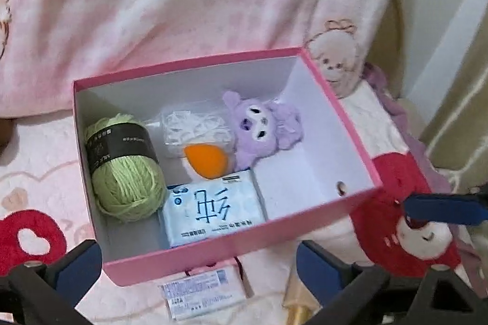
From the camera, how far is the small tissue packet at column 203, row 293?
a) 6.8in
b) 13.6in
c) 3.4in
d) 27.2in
b
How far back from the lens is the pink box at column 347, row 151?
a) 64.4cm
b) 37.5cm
b
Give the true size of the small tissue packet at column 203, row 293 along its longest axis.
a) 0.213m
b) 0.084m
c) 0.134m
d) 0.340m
b
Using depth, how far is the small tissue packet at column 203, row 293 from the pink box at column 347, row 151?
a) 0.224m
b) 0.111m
a
